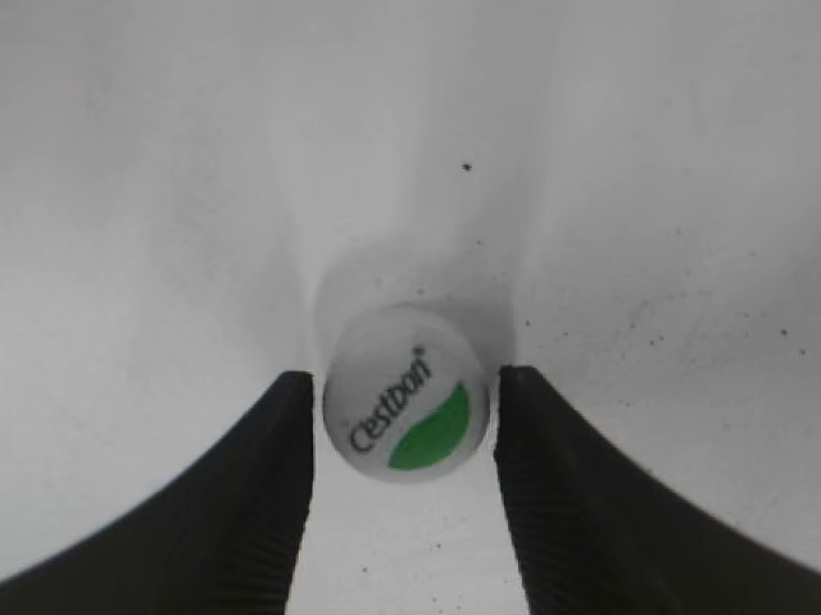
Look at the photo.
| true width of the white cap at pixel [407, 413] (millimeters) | 30 |
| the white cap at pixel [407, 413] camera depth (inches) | 4 |
